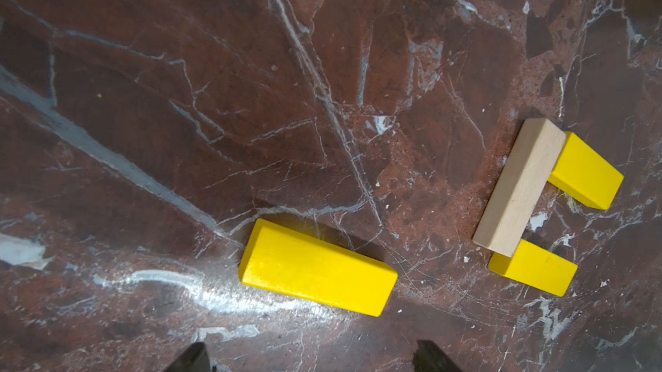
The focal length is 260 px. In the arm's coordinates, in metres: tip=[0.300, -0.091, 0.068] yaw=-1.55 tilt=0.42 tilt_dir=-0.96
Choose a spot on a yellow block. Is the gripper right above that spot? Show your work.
Yellow block: at (291, 263)
Spot straight below the gripper: (283, 293)
Error right in the image ≈ 0.004 m
Error up in the image ≈ 0.015 m
Image right, in the arm's axes = (cos(yaw), sin(yaw)) = (cos(-1.55), sin(-1.55)) = (0.021, -1.000)
Image up, in the arm's axes = (-sin(yaw), cos(yaw)) = (1.000, 0.021)
Move = error right * image right + error up * image up = 0.004 * (0.021, -1.000) + 0.015 * (1.000, 0.021) = (0.015, -0.004) m
New position = tip + move = (0.300, -0.091) + (0.015, -0.004) = (0.315, -0.095) m
Distance to move = sqrt(0.015^2 + (-0.004)^2) = 0.016 m
Lined up (within 0.02 m)? 0.016 < 0.02, so yes
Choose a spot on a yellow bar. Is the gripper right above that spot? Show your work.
Yellow bar: at (534, 267)
Spot straight below the gripper: (283, 293)
Error right in the image ≈ 0.202 m
Error up in the image ≈ -0.018 m (measured in the arm's xy plane; from this camera angle, the point appears above the landing spot)
Image right, in the arm's axes = (cos(yaw), sin(yaw)) = (cos(-1.55), sin(-1.55)) = (0.021, -1.000)
Image up, in the arm's axes = (-sin(yaw), cos(yaw)) = (1.000, 0.021)
Move = error right * image right + error up * image up = 0.202 * (0.021, -1.000) + (-0.018) * (1.000, 0.021) = (-0.014, -0.202) m
New position = tip + move = (0.300, -0.091) + (-0.014, -0.202) = (0.286, -0.293) m
Distance to move = sqrt((-0.014)^2 + (-0.202)^2) = 0.202 m
Lined up (within 0.02 m)? 0.202 >= 0.02, so no
